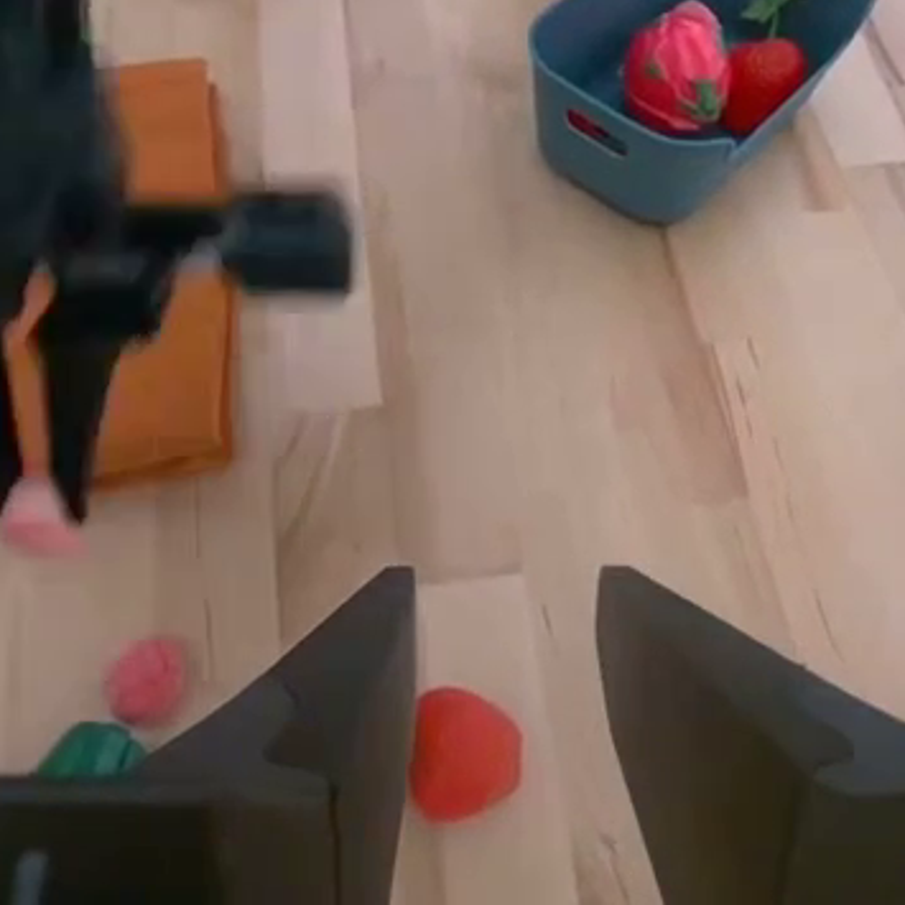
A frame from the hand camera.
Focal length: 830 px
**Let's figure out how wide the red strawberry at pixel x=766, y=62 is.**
1.2 in.

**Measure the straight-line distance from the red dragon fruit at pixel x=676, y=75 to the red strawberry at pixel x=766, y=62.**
2.1 in.

